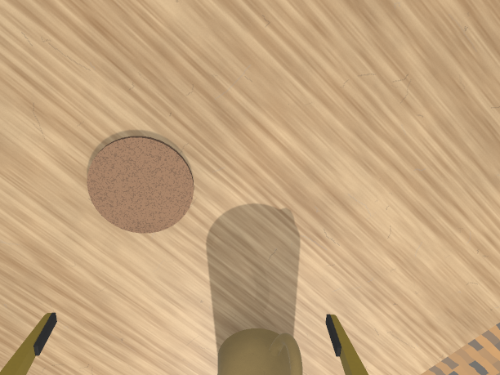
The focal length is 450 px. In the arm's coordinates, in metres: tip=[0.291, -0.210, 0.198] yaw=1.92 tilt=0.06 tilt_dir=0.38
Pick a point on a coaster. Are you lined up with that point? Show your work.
Coaster: at (140, 185)
Where the gripper would land: (208, 132)
Error right in the picture: about -0.055 m
Error up in the picture: about -0.044 m
Picture right, in the arm's axes = (cos(yaw), sin(yaw)) = (cos(1.92), sin(1.92)) = (-0.342, 0.940)
Picture up, in the arm's axes = (-sin(yaw), cos(yaw)) = (-0.940, -0.342)
Move = error right * picture right + error up * picture up = -0.055 * (-0.342, 0.940) + (-0.044) * (-0.940, -0.342) = (0.060, -0.037) m
Goal = tip + move = (0.291, -0.210) + (0.060, -0.037) = (0.351, -0.247) m
Length of the move = sqrt(0.060^2 + (-0.037)^2) = 0.070 m
Lined up (within 0.02 m)? 0.070 >= 0.02, so no
